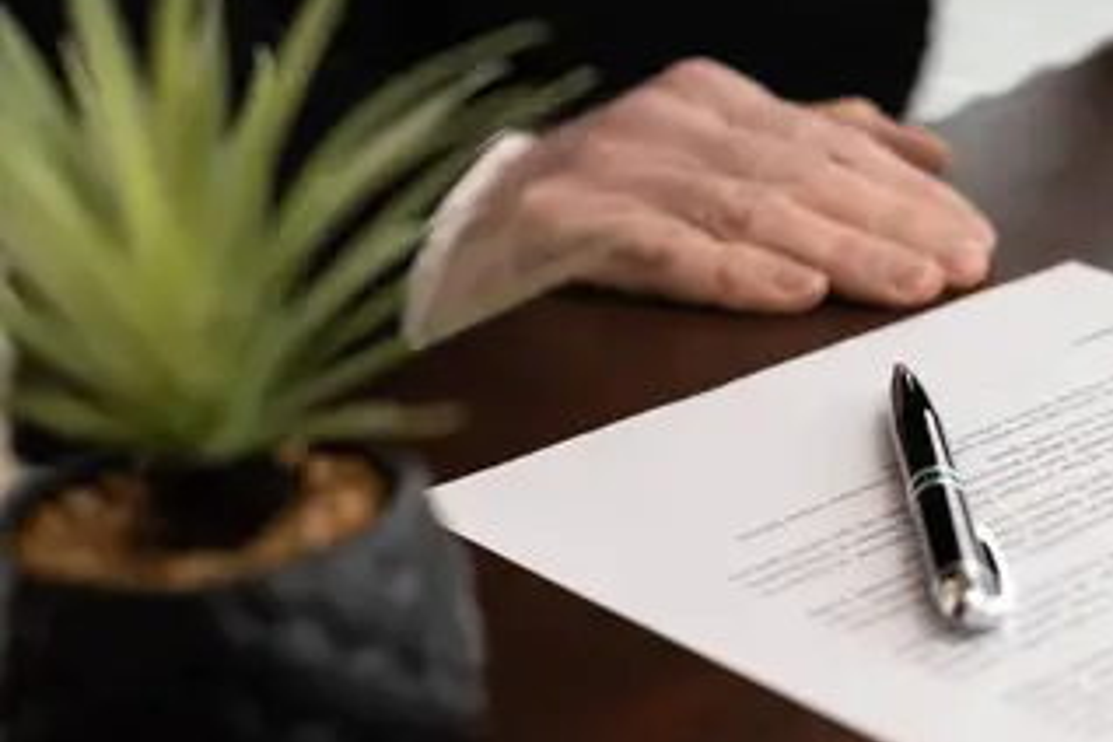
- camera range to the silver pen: 100.1 cm
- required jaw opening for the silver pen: 1.4 cm
